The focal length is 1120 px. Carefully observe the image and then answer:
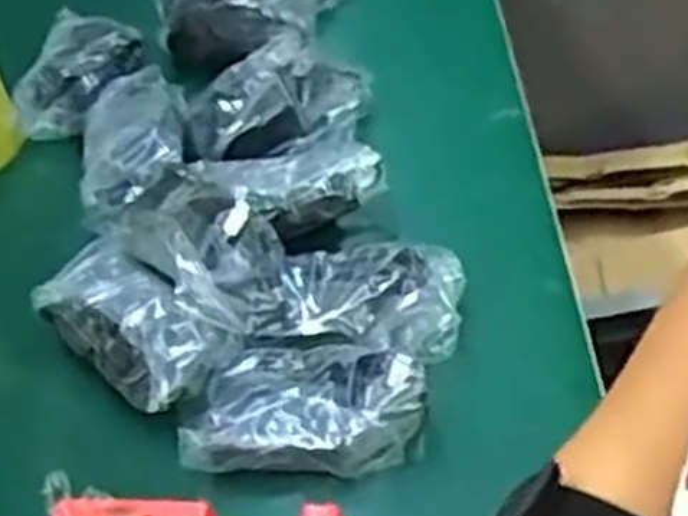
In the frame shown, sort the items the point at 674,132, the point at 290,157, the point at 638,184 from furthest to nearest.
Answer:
1. the point at 674,132
2. the point at 638,184
3. the point at 290,157

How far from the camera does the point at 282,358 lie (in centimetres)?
58.5

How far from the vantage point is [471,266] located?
24.72 inches

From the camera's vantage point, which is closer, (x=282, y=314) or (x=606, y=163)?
(x=282, y=314)

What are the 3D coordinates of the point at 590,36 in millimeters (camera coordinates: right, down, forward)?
(227, -203, 1060)

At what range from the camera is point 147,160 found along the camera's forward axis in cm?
68.3

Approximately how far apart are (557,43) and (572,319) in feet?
1.65

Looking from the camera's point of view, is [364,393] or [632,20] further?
[632,20]

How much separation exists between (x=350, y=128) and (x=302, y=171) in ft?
0.23

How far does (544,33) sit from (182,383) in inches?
23.20

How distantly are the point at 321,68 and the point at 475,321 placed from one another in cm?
21.9

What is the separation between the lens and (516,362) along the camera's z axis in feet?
1.97

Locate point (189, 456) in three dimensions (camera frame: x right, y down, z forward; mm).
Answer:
(-79, 101, 564)

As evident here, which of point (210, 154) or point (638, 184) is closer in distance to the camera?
point (210, 154)

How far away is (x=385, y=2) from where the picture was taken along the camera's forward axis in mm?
1396

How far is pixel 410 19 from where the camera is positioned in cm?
143.4

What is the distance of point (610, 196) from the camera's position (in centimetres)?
103.6

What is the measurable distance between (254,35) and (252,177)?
0.15m

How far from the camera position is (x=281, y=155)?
2.311 feet

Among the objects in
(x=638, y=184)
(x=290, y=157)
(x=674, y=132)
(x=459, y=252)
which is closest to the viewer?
(x=459, y=252)

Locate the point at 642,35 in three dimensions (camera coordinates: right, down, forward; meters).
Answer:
(0.278, -0.207, 1.075)

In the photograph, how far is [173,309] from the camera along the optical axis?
1.976 ft

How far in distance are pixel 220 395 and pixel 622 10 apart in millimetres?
648
